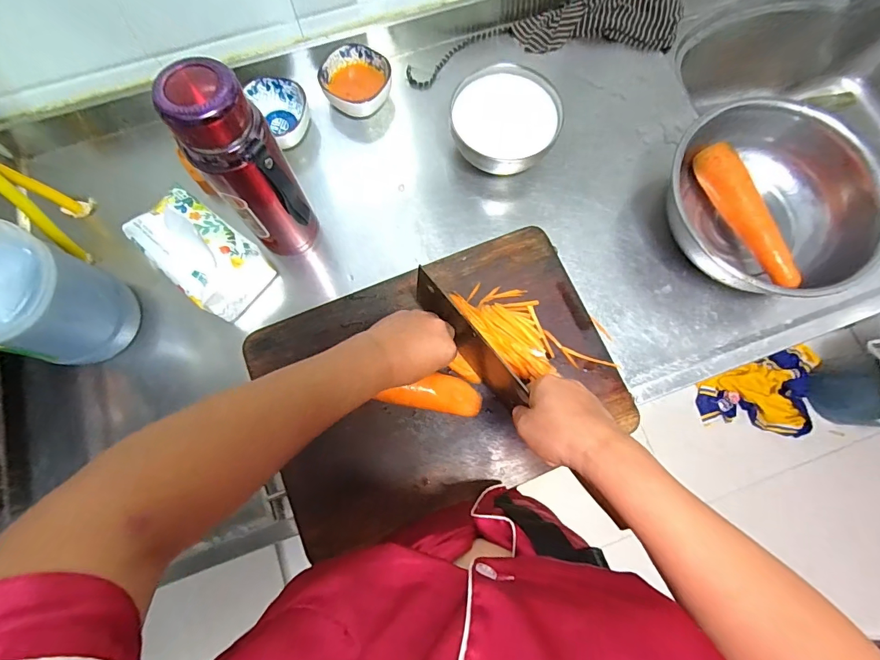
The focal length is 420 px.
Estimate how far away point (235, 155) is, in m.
0.412
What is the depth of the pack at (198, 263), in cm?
50.3
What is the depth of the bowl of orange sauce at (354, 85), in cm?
60.1
